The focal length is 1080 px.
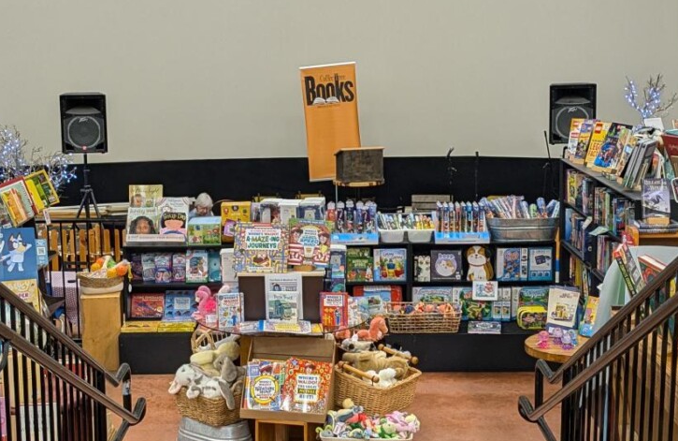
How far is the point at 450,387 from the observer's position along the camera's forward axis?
776 cm

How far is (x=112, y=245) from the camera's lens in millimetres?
9835

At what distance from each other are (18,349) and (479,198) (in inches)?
335

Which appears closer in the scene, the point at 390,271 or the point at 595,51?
the point at 390,271

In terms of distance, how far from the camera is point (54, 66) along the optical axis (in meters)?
11.1

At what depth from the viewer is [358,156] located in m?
9.36

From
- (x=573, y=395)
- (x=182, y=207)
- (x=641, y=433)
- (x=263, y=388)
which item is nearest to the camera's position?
(x=641, y=433)

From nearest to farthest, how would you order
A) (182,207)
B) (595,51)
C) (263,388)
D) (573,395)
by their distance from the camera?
(573,395) → (263,388) → (182,207) → (595,51)

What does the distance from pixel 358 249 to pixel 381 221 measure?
342mm

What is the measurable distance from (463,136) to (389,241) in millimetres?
2950

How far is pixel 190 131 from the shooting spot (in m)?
11.2

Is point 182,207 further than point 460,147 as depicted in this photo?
No

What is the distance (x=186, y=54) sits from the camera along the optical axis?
36.4 ft

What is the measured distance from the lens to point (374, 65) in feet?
36.5

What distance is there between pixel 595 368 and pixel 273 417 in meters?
3.02

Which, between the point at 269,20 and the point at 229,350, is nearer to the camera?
the point at 229,350

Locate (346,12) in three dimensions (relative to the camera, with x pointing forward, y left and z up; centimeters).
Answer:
(1107, -8, 212)

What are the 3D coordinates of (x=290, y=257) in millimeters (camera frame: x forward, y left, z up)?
(6413, 290, -217)

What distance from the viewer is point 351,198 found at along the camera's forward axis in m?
10.9

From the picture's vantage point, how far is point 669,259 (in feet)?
17.3

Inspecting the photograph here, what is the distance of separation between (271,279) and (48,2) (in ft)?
19.9

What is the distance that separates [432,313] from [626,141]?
2.03m

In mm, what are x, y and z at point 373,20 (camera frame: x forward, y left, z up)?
(11072, -352, 2046)
